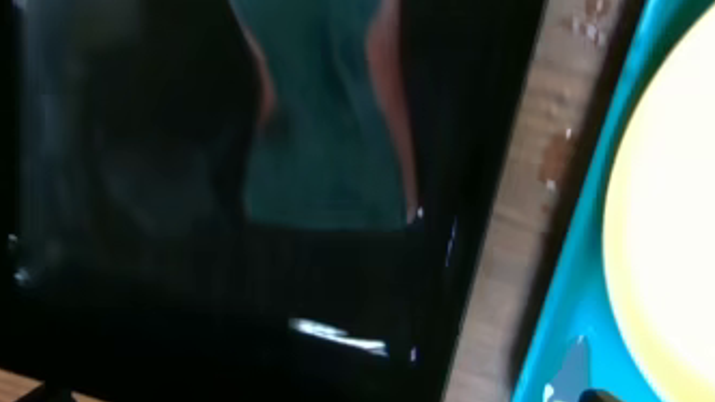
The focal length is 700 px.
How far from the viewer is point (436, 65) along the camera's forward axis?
0.226 metres

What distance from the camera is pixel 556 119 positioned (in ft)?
0.749

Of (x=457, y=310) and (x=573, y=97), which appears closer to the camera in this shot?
(x=573, y=97)

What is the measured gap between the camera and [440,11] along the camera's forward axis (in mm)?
220

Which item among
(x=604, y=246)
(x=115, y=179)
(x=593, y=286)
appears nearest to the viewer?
(x=604, y=246)

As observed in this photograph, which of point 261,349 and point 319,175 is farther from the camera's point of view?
point 261,349

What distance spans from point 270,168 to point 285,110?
0.87 inches

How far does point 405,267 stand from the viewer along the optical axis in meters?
0.252

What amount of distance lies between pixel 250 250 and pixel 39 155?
91 mm

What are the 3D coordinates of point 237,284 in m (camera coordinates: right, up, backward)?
(-0.046, -0.032, -0.267)

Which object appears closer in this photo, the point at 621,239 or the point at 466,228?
the point at 621,239

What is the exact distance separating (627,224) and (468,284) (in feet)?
0.186

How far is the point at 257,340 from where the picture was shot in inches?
10.75

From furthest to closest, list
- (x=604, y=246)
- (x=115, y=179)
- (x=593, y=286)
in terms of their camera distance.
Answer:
(x=115, y=179), (x=593, y=286), (x=604, y=246)

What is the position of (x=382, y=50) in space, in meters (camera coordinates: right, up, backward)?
(0.008, 0.049, -0.227)

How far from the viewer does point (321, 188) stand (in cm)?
24.7

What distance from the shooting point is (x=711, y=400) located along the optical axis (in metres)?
0.238

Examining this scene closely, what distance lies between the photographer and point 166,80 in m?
0.245

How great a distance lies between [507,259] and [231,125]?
0.352ft

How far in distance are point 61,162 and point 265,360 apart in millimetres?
110

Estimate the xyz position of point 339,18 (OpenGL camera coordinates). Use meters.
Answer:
(-0.006, 0.060, -0.226)

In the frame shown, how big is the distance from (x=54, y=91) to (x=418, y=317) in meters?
0.159

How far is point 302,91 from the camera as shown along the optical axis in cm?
23.7
